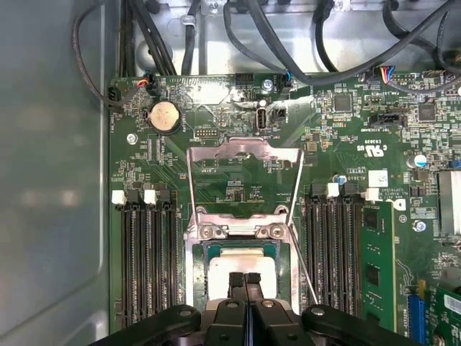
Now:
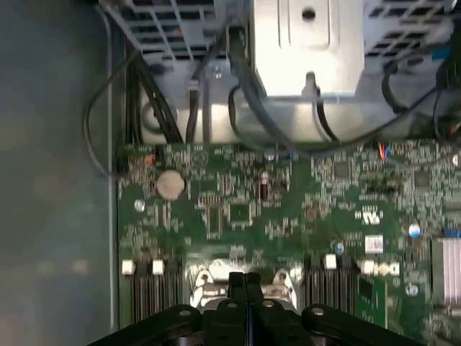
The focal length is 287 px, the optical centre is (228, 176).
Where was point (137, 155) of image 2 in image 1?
[130, 87]
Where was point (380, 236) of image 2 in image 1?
[384, 171]
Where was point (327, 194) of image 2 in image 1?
[328, 127]
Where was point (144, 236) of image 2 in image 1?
[136, 172]
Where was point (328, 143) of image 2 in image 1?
[329, 73]
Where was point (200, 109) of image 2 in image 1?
[196, 47]
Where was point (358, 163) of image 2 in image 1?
[359, 94]
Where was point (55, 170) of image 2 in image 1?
[39, 61]
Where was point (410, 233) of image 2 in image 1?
[416, 164]
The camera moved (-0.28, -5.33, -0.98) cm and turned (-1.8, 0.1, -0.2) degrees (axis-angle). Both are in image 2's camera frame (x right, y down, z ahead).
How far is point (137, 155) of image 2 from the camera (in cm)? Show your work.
In image 1: (130, 87)
Lens distortion: small
Corrected for the turn = (130, 87) rotated by (1.8, -0.1, 0.2) degrees = (129, 77)
Shift in y = 77 - 155 = -78 px
Pixels from centre = 77 - 176 = -99 px
Depth = (focal length * move down - pixels from centre * move ahead) / shift = (287 * (-5.33) - (-99) * (-0.98)) / (-78) = (-1529.71 - 97.02) / (-78) = -1626.73 / (-78) = 20.9 cm
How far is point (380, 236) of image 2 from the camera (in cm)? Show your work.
In image 1: (384, 171)
Lens distortion: small
Corrected for the turn = (384, 171) rotated by (1.8, -0.1, 0.2) degrees = (384, 163)
Shift in y = 163 - 236 = -73 px
Pixels from centre = 163 - 176 = -13 px
Depth = (focal length * move down - pixels from centre * move ahead) / shift = (287 * (-5.33) - (-13) * (-0.98)) / (-73) = (-1529.71 - 12.74) / (-73) = -1542.45 / (-73) = 21.1 cm
